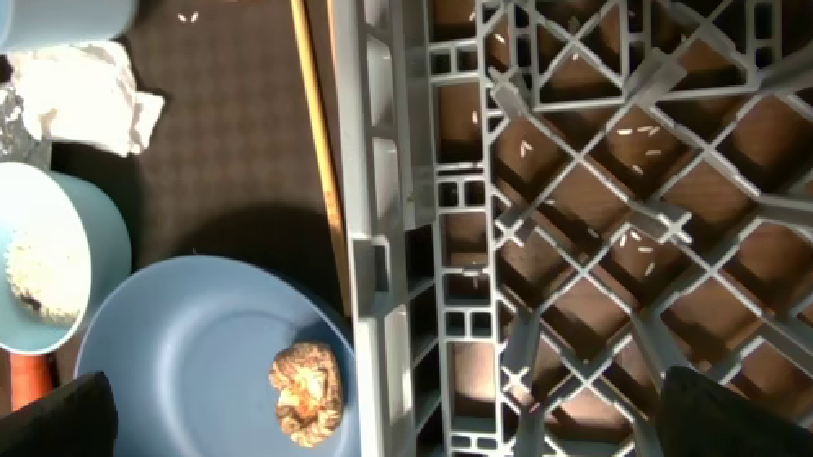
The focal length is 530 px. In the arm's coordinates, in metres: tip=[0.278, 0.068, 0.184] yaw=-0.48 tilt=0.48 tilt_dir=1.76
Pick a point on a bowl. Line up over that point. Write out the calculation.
Bowl: pixel (191, 328)
Where the gripper would land: (500, 270)
Gap right in the image: about -0.190 m
Gap up in the image: about -0.047 m
Image right, in the arm's axes = (cos(yaw), sin(yaw)) = (cos(-0.48), sin(-0.48)) = (0.887, -0.462)
Image up, in the arm's axes = (-sin(yaw), cos(yaw)) = (0.462, 0.887)
Move = gap right * image right + gap up * image up = -0.190 * (0.887, -0.462) + (-0.047) * (0.462, 0.887) = (-0.190, 0.046) m
Target = tip + move = (0.278, 0.068) + (-0.190, 0.046) = (0.088, 0.114) m
Distance to move = sqrt((-0.190)^2 + 0.046^2) = 0.195 m
Lined up to begin with (within 0.02 m)? 0.195 >= 0.02, so no
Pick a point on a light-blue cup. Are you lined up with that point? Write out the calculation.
Light-blue cup: pixel (18, 196)
Where the gripper would land: (500, 270)
Gap right in the image: about -0.304 m
Gap up in the image: about 0.036 m
Image right, in the arm's axes = (cos(yaw), sin(yaw)) = (cos(-0.48), sin(-0.48)) = (0.887, -0.462)
Image up, in the arm's axes = (-sin(yaw), cos(yaw)) = (0.462, 0.887)
Move = gap right * image right + gap up * image up = -0.304 * (0.887, -0.462) + 0.036 * (0.462, 0.887) = (-0.253, 0.172) m
Target = tip + move = (0.278, 0.068) + (-0.253, 0.172) = (0.025, 0.240) m
Distance to move = sqrt((-0.253)^2 + 0.172^2) = 0.306 m
Lined up (within 0.02 m)? 0.306 >= 0.02, so no
